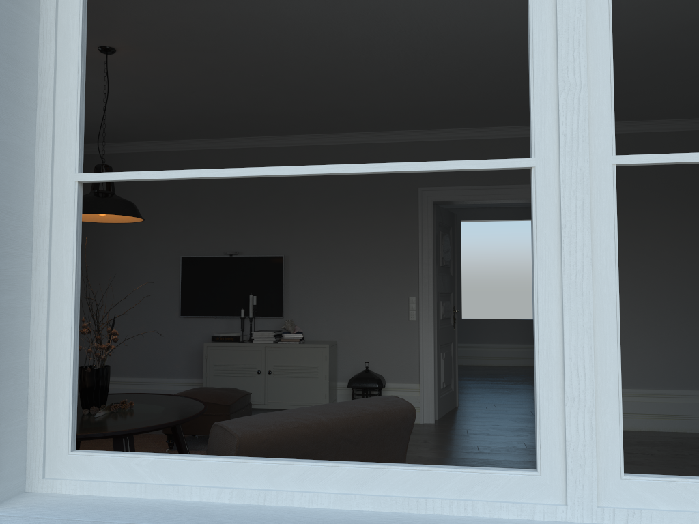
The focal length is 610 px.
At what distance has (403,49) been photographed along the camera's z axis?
150 inches

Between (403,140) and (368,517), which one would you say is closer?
(368,517)

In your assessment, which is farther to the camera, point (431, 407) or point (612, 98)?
point (431, 407)

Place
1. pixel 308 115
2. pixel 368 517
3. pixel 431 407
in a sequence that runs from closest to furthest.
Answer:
pixel 368 517 → pixel 308 115 → pixel 431 407

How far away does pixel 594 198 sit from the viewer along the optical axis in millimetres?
1163

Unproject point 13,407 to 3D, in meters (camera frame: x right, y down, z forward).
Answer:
(-0.70, 0.31, 1.27)

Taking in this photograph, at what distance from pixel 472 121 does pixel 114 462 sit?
4723mm

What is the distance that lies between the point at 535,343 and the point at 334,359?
445 cm

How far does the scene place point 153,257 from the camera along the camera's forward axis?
6.13m

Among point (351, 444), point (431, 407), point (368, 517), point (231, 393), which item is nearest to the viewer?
point (368, 517)

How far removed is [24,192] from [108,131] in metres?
4.83

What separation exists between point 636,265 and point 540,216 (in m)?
4.78

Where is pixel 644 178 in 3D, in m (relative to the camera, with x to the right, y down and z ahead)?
(2.66, -0.72, 5.45)

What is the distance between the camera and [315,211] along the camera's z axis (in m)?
5.90

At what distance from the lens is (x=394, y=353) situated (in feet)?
18.7

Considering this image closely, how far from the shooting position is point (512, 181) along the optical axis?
18.4ft

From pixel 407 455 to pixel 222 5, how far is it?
3.28 meters

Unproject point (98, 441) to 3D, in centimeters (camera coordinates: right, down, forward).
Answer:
(-201, 147, 485)

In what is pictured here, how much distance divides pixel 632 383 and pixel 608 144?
4.84 meters

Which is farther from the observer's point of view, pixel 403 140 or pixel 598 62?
pixel 403 140

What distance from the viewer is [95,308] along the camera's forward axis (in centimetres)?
620

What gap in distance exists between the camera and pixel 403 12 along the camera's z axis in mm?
3317

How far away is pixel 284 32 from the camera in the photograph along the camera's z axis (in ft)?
11.7
